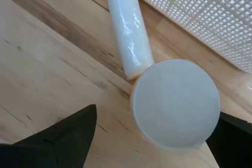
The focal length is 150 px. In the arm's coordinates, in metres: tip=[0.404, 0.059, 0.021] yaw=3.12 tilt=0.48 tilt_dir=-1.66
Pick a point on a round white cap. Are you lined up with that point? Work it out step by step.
Round white cap: pixel (176, 105)
Spot straight below the gripper: (149, 110)
Gap right in the picture: about 0.008 m
Gap up in the picture: about 0.004 m
Picture right, in the arm's axes = (cos(yaw), sin(yaw)) = (cos(3.12), sin(3.12)) = (-1.000, 0.022)
Picture up, in the arm's axes = (-sin(yaw), cos(yaw)) = (-0.022, -1.000)
Move = gap right * picture right + gap up * picture up = 0.008 * (-1.000, 0.022) + 0.004 * (-0.022, -1.000) = (-0.008, -0.004) m
Goal = tip + move = (0.404, 0.059) + (-0.008, -0.004) = (0.396, 0.055) m
Length of the move = sqrt((-0.008)^2 + (-0.004)^2) = 0.009 m
Lined up (within 0.02 m)? 0.009 < 0.02, so yes
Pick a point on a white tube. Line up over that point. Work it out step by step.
White tube: pixel (128, 38)
Spot straight below the gripper: (149, 110)
Gap right in the picture: about -0.016 m
Gap up in the picture: about 0.057 m
Picture right, in the arm's axes = (cos(yaw), sin(yaw)) = (cos(3.12), sin(3.12)) = (-1.000, 0.022)
Picture up, in the arm's axes = (-sin(yaw), cos(yaw)) = (-0.022, -1.000)
Move = gap right * picture right + gap up * picture up = -0.016 * (-1.000, 0.022) + 0.057 * (-0.022, -1.000) = (0.015, -0.057) m
Goal = tip + move = (0.404, 0.059) + (0.015, -0.057) = (0.419, 0.002) m
Length of the move = sqrt(0.015^2 + (-0.057)^2) = 0.059 m
Lined up already (within 0.02 m)? 0.059 >= 0.02, so no
